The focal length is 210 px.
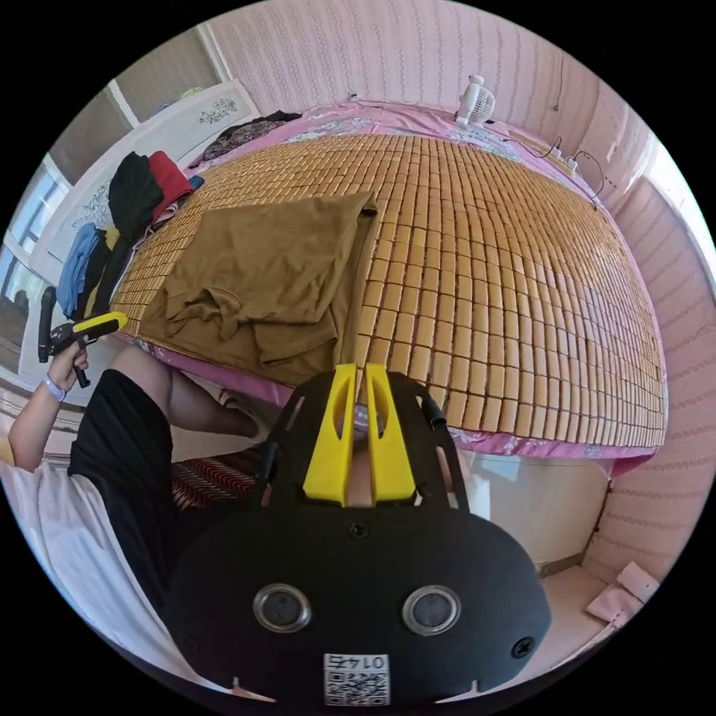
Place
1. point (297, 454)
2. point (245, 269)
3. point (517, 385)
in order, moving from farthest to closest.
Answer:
1. point (245, 269)
2. point (517, 385)
3. point (297, 454)

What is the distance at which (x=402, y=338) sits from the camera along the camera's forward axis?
0.23 m

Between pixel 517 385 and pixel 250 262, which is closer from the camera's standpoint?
pixel 517 385

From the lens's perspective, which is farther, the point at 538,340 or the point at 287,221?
the point at 287,221

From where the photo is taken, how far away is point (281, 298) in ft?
0.83

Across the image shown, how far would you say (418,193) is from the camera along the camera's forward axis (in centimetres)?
29.4

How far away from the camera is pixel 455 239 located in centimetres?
26.3

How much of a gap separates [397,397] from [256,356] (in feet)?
0.69

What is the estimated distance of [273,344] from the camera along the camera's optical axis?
0.24 m

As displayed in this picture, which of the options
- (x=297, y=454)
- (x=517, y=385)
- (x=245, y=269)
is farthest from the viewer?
(x=245, y=269)

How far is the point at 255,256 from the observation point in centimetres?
28.2

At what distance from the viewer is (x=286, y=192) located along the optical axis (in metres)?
0.33

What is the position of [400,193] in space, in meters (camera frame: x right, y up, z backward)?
(0.073, 0.307, -0.296)

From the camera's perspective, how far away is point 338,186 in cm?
32.1

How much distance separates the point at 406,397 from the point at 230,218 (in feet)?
1.61

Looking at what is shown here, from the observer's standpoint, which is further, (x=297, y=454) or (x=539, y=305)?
(x=539, y=305)

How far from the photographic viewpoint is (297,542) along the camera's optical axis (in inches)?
1.58

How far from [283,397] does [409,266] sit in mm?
231

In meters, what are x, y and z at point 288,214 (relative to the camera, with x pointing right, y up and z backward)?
(-0.128, 0.268, -0.303)

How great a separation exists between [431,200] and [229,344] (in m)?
0.40

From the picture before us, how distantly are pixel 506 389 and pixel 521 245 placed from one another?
251 mm

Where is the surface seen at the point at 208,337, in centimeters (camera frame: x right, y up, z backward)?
(-22.1, 4.1, -25.7)

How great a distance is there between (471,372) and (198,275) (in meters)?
0.45
